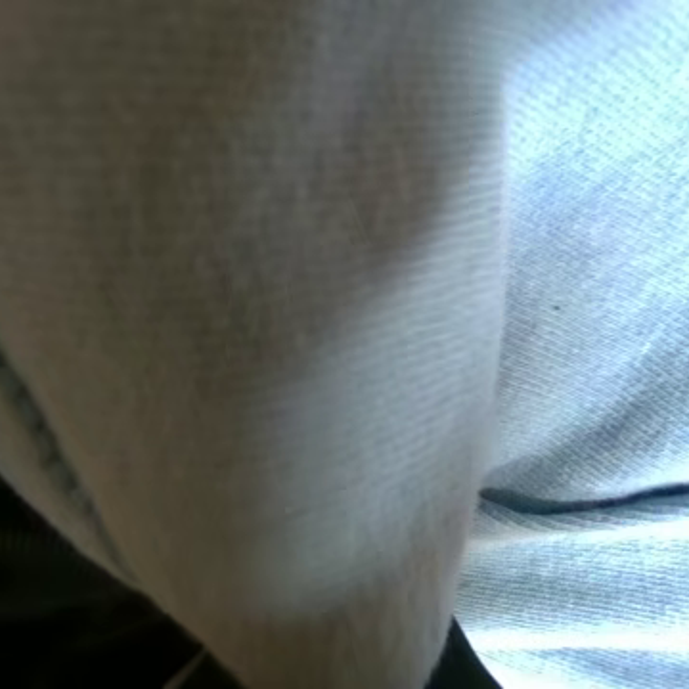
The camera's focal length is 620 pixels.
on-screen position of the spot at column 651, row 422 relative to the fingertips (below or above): Above.
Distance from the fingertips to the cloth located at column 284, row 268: 0.050 meters.
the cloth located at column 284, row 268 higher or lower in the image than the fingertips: Higher.
